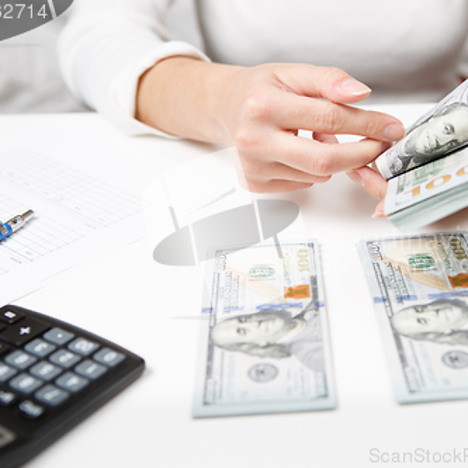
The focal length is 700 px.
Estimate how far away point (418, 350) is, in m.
0.358
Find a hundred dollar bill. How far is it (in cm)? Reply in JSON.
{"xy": [443, 321], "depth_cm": 37.3}
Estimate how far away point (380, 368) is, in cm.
35.5
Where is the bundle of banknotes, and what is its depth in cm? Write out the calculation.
Pixel: (264, 333)
Opposite edges: (257, 412), (271, 245)
Size in the image = √((271 − 257)² + (412 − 245)²) = 168 px
Physical size ≈ 8.9 cm
Depth = focal length × physical size / size in the image = 700 × 8.9 / 168 = 37.1 cm
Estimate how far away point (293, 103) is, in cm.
43.1
